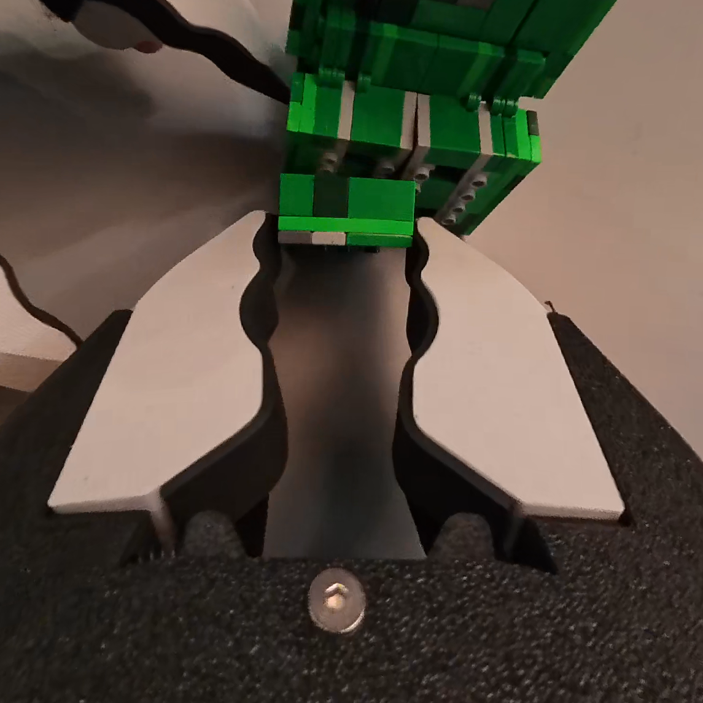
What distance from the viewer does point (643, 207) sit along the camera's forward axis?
18.4 cm

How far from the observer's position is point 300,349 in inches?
6.10

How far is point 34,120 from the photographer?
0.489 feet

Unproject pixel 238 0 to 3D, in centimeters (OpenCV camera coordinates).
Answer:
(-3.0, -9.3, 11.5)

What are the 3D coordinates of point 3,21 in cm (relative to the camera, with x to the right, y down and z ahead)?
(-12.1, -11.5, 15.1)

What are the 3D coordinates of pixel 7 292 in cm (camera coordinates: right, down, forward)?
(-7.2, -1.3, 10.2)

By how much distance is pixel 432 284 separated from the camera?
0.099m

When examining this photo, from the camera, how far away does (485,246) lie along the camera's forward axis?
6.70 inches

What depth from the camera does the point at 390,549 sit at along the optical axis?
0.152 metres

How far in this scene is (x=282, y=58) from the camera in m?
0.128

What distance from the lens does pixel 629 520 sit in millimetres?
66

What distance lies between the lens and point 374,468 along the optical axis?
154mm
